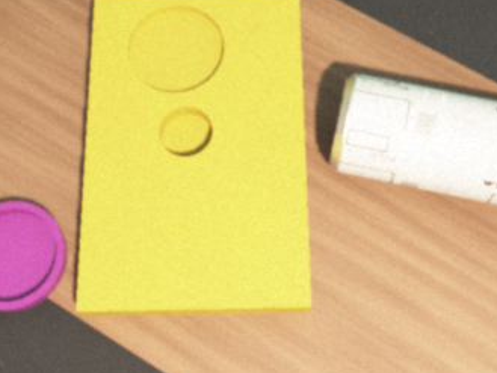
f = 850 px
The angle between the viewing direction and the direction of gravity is 16°.
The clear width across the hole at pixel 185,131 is 1.1 inches.
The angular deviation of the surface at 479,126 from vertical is 85°.
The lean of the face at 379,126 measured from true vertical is 73°.
